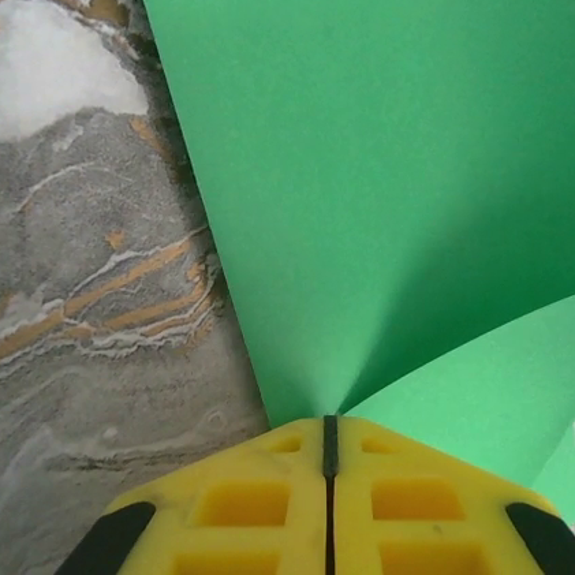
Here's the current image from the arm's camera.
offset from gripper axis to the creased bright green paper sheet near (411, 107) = 1.5 cm right, then 5.2 cm up
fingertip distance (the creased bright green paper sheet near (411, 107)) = 6.5 cm
